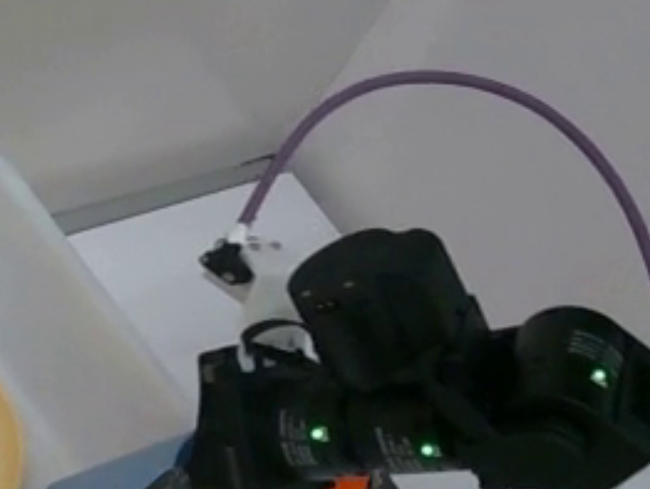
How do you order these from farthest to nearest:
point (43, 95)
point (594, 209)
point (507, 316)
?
point (507, 316) → point (594, 209) → point (43, 95)

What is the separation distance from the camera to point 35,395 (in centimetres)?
74.7

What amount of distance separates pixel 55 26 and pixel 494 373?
424mm

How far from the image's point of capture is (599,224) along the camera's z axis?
91.1 centimetres

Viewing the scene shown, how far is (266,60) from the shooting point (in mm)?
939

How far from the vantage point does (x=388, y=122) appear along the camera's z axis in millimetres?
1036

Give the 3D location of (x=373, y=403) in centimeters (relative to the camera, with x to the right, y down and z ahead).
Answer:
(2.2, 7.4, 45.0)

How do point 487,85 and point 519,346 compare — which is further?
point 487,85

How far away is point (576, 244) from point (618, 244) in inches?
1.62

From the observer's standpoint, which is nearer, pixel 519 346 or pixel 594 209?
pixel 519 346

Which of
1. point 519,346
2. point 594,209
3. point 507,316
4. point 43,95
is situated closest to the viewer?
point 519,346

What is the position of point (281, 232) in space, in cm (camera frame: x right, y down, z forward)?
(-4.6, -1.1, 103.8)

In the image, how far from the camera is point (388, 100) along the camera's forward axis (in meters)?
1.029

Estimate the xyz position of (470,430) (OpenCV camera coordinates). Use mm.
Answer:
(64, 82, 425)

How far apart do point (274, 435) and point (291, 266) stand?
0.092 metres

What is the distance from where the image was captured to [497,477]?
0.429 meters

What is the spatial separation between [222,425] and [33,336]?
0.285 m

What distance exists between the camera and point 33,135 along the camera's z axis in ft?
2.583

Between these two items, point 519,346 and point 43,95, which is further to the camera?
point 43,95

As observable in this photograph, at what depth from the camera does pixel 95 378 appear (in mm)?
705

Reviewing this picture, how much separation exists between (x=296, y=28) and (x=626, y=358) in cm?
57.9

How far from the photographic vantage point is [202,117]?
0.948m

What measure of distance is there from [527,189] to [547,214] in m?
0.031
